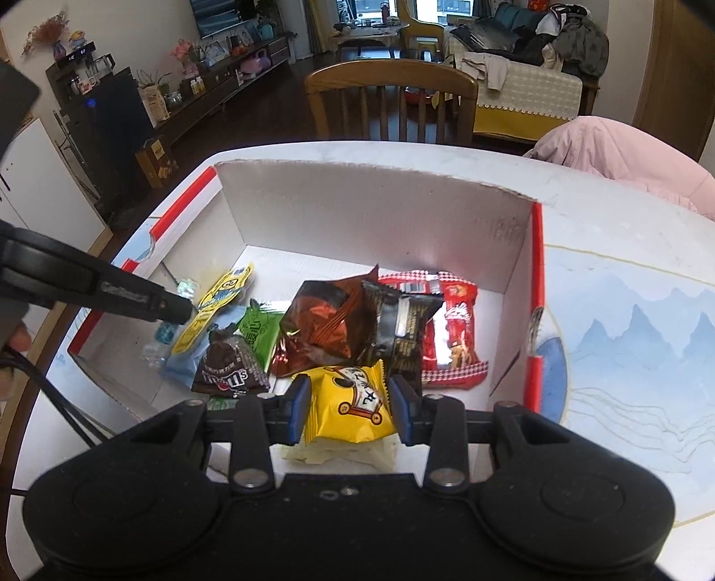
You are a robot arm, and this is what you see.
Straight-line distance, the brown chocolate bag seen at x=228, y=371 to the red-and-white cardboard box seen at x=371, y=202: 0.17 metres.
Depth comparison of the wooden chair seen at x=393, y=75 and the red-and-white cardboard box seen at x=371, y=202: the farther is the wooden chair.
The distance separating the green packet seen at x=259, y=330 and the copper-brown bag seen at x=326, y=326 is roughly 0.08 metres.
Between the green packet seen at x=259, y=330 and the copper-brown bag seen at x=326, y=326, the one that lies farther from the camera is the green packet.
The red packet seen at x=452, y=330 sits 0.24 metres from the camera.
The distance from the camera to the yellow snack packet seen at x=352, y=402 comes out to 0.14 metres.
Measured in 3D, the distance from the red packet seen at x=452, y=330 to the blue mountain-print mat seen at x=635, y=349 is 0.20 metres.
